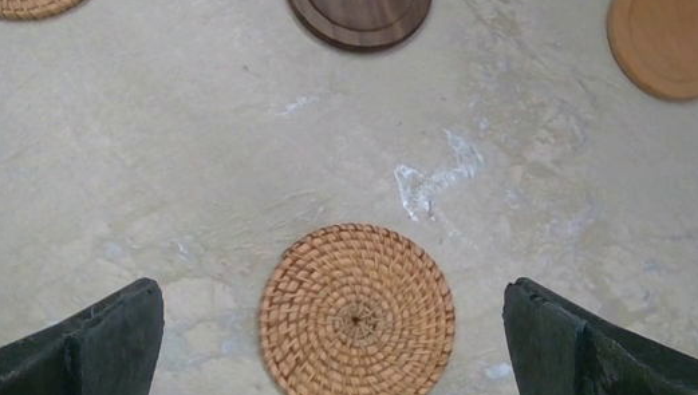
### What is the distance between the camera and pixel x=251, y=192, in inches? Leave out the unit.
12.4

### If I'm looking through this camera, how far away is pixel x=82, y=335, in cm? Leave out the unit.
10.2

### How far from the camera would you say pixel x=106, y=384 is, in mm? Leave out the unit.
111

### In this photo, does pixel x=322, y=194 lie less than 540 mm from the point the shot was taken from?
yes

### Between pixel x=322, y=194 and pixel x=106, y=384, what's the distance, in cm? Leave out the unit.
21.9

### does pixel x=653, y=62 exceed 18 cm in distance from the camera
yes

